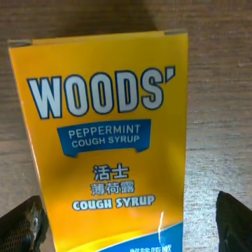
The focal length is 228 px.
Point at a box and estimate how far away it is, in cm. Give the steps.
Location: (109, 126)
Opposite edges: (29, 141), (185, 141)
Size in pixels = 185 - 29 = 156 px
Physical size ≈ 5.4 cm
Depth = focal length × physical size / size in pixels = 228 × 5.4 / 156 = 7.9 cm
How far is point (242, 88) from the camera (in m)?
0.12
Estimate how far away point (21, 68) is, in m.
0.07
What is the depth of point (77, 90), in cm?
7.3
